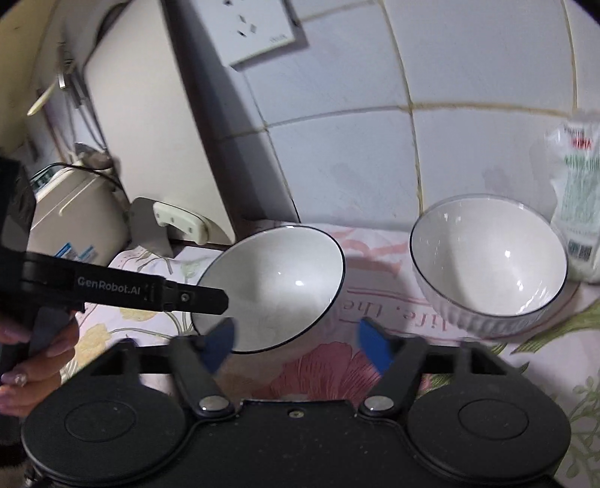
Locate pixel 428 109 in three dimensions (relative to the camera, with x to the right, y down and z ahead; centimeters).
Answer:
(10.7, -12.2, 18.4)

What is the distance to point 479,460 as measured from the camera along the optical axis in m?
0.03

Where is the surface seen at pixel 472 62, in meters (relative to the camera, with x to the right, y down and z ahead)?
(0.131, -0.147, 0.137)

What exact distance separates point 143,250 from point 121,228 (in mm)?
112

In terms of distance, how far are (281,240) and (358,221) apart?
0.11 meters

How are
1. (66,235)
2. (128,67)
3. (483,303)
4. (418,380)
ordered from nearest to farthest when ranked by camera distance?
(418,380) < (483,303) < (128,67) < (66,235)

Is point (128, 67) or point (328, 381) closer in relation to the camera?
point (328, 381)

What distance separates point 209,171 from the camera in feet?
0.93

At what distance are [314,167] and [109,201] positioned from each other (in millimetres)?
417

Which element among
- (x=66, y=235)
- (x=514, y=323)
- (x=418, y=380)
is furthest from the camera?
(x=66, y=235)

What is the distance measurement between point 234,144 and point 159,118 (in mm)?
101

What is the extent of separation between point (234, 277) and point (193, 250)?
16.8cm

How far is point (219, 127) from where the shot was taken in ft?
0.97

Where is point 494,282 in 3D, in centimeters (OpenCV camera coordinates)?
(16.4, 1.8, 18.9)

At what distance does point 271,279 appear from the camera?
0.23 m

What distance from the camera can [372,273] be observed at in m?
0.24

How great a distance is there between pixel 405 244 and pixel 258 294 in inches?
5.84

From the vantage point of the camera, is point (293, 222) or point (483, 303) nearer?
point (483, 303)

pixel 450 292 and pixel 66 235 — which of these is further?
pixel 66 235

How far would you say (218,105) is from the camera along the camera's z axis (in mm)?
275

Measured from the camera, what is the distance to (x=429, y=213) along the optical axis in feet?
0.64

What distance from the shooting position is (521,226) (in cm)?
16.1

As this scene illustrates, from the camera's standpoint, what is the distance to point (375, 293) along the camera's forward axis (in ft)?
0.74
